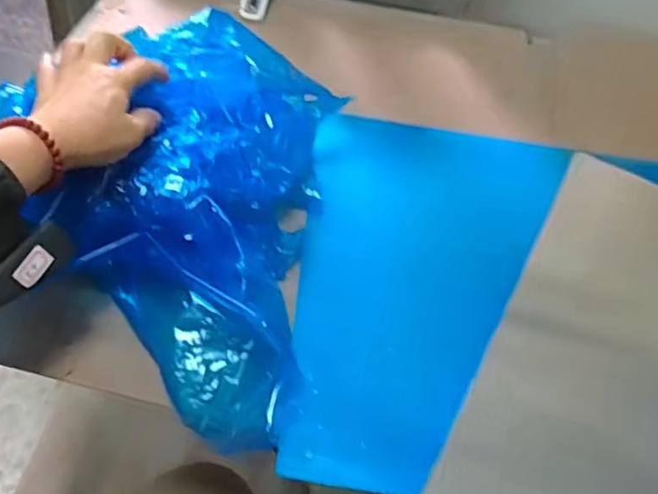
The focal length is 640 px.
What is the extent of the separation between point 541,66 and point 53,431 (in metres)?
0.819

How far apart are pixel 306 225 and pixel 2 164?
279mm

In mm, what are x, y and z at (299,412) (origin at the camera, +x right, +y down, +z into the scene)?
(-22, 116, 450)

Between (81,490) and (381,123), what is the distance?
0.646m

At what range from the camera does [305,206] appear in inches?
22.71

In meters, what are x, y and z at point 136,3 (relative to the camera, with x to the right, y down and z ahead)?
(-0.247, -0.314, 0.788)

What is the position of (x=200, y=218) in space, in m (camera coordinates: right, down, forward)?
(-0.095, -0.021, 0.461)

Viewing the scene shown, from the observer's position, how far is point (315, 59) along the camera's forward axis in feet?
2.433

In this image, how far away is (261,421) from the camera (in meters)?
0.383

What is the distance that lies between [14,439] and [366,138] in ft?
3.068

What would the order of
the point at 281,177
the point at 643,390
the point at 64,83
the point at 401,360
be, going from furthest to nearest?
the point at 643,390 > the point at 281,177 > the point at 401,360 > the point at 64,83

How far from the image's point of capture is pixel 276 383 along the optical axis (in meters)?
0.402

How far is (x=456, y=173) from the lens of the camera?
682 millimetres

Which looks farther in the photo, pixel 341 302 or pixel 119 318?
pixel 341 302

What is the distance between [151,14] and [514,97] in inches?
17.90

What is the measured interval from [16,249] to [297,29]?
20.59 inches

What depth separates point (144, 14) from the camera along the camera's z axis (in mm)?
781

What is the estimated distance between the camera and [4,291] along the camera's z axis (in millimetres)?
371

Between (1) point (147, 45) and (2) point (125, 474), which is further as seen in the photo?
(2) point (125, 474)

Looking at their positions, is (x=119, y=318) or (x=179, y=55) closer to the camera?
(x=119, y=318)

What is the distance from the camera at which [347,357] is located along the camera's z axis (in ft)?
1.607

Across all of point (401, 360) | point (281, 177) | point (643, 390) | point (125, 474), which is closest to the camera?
point (401, 360)

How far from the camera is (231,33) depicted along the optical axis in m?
0.568
